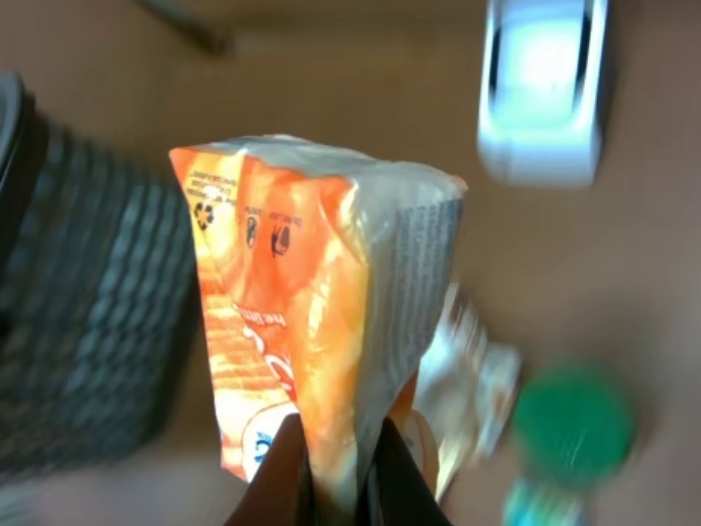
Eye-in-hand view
Input: in the picture how much farther away the surface at (162, 479) is than the surface at (463, 357)
Output: 25.4 cm more distance.
Input: in the picture how much farther away the surface at (11, 32) is than the surface at (130, 207)
Output: 17.6 cm more distance.
Input: is the camera less than 40 cm away from the surface at (156, 206)
Return a boolean.
Output: False
Input: the depth at the surface at (505, 117)?
Output: I'd say 38.1 cm.
Input: Next, the distance between the surface at (11, 32) and the surface at (156, 206).
Output: approx 41.0 cm
Input: I want to know how far the surface at (108, 508) is from the camera.
Output: Its depth is about 68.5 cm.
